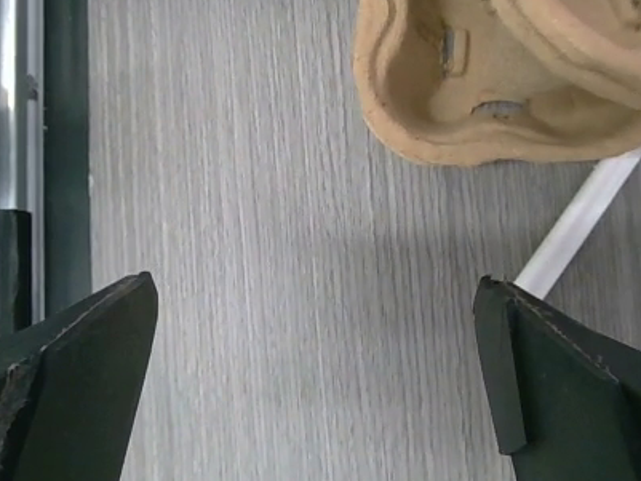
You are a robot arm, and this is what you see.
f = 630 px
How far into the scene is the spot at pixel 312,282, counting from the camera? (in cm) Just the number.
25.8
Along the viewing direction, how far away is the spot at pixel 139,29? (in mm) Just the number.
285
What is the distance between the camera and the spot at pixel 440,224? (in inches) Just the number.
9.7
